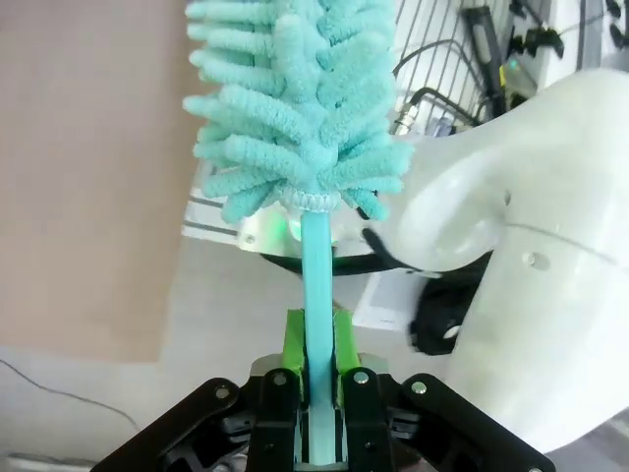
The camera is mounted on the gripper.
Estimate the camera's range to the surface at (x=581, y=213). -> 0.15 m.
Estimate the camera's range to the surface at (x=283, y=421). -> 0.09 m.
Estimate the camera's range to the surface at (x=103, y=20). -> 0.18 m.
Estimate the camera's range to the surface at (x=42, y=262). -> 0.22 m.
Estimate the camera's range to the surface at (x=451, y=441). -> 0.08 m.
Estimate the camera's range to the surface at (x=289, y=379). -> 0.10 m.
What's the distance from my viewpoint to the surface at (x=528, y=86)? -> 0.55 m.
